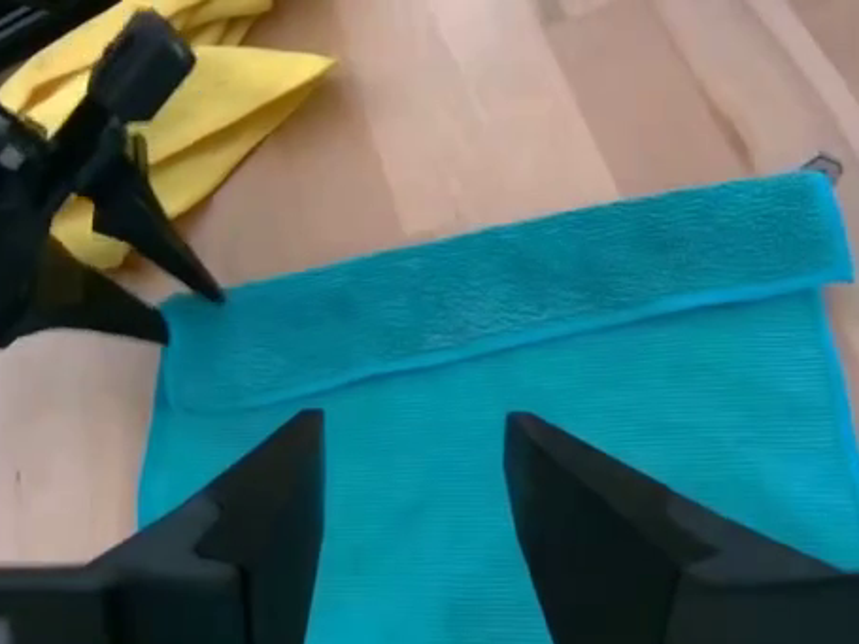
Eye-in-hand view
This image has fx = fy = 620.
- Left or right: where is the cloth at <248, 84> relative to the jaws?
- Left.
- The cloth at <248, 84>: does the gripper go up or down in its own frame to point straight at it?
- Up.
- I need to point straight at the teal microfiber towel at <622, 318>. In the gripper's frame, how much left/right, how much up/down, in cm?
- 9.2 cm right and 2.1 cm down.
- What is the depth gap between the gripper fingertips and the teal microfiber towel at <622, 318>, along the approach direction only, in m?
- Around 0.136 m.
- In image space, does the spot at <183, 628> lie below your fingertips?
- Yes.
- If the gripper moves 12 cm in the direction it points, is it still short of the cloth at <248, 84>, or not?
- Yes.
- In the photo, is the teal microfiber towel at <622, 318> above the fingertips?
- Yes.
